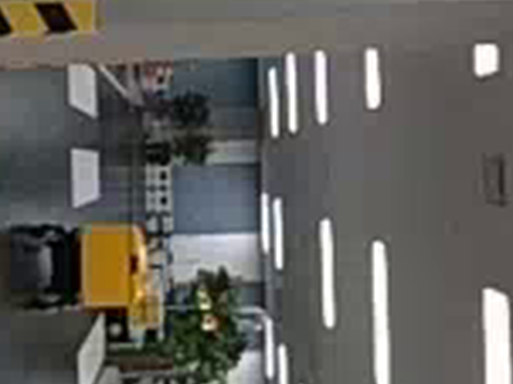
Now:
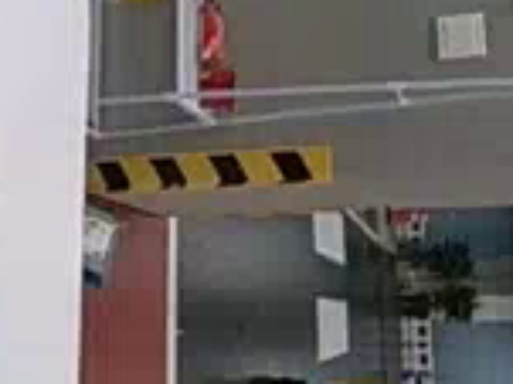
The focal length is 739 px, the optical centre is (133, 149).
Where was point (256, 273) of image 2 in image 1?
[15, 126]
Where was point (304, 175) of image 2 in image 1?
[68, 25]
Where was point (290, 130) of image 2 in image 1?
out of view
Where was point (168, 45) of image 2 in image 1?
out of view
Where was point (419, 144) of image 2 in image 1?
out of view
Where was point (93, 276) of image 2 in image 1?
out of view
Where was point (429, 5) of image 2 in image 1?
out of view
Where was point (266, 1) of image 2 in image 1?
out of view
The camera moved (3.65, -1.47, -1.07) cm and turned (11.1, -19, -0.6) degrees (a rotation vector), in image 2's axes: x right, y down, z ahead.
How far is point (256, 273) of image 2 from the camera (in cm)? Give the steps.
In image 1: (15, 126)
Lens distortion: small
Corrected for the turn = (15, 126) rotated by (-11.1, 19, 0.6) degrees = (263, 272)
Disparity in x = 263 - 256 = 7 px, too small to triangulate
Depth ≈ 452.7 cm
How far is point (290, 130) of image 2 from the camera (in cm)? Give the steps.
In image 1: out of view, so can't triangulate
Depth ≈ 212.9 cm
